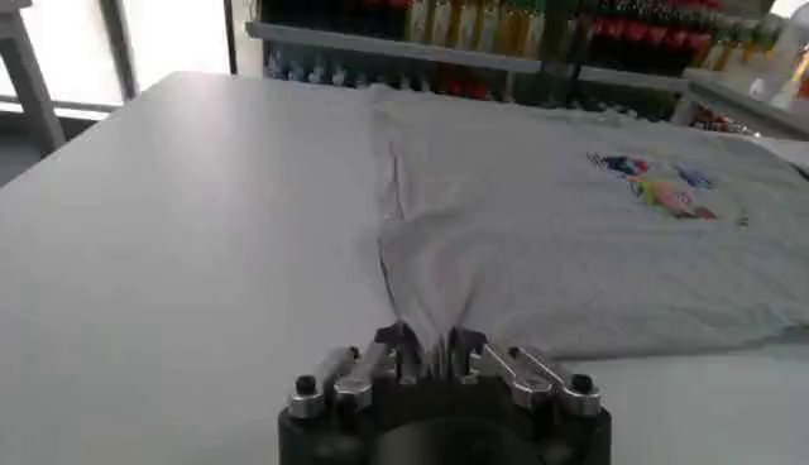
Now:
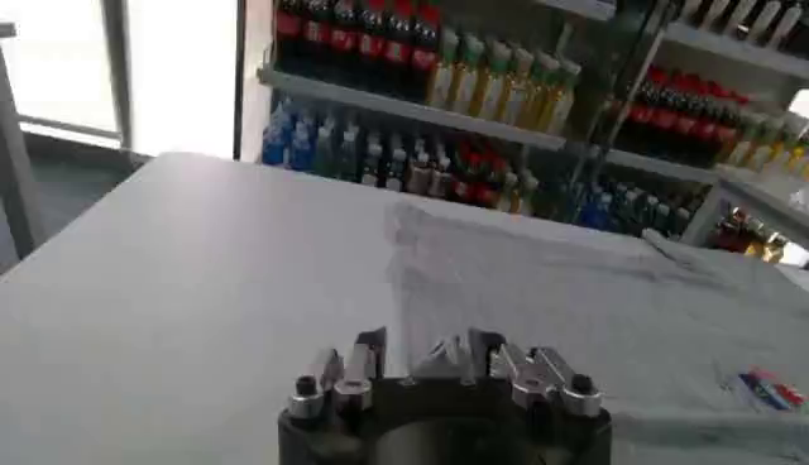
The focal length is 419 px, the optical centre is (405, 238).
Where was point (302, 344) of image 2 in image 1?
[291, 168]
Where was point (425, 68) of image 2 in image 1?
[401, 5]
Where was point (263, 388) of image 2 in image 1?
[265, 187]
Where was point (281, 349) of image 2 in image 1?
[276, 171]
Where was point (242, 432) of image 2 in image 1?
[253, 203]
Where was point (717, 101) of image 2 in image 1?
[687, 8]
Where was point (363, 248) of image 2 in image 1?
[337, 123]
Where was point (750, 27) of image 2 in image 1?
out of view
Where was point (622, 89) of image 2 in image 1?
[590, 5]
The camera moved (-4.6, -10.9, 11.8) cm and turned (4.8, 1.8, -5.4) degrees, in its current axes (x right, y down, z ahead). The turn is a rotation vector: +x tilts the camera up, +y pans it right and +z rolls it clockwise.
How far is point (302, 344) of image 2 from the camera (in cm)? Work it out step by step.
Same point in image 1: (291, 168)
Lens distortion: small
Corrected for the turn = (291, 168) rotated by (-4.8, -1.8, 5.4) degrees = (284, 192)
Shift in y = 192 - 344 = -152 px
Pixels from centre = 192 - 238 = -46 px
Depth = (focal length · move down - pixels from centre · move ahead) / shift = (419 · (-10.9) - (-46) · 11.8) / (-152) = (-4567.1 - (-542.8)) / (-152) = -4024.3 / (-152) = 26.5 cm
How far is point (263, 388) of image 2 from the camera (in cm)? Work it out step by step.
Same point in image 1: (265, 187)
Lens distortion: small
Corrected for the turn = (265, 187) rotated by (-4.8, -1.8, 5.4) degrees = (255, 208)
Shift in y = 208 - 388 = -180 px
Pixels from centre = 208 - 238 = -30 px
Depth = (focal length · move down - pixels from centre · move ahead) / shift = (419 · (-10.9) - (-30) · 11.8) / (-180) = (-4567.1 - (-354)) / (-180) = -4213.1 / (-180) = 23.4 cm
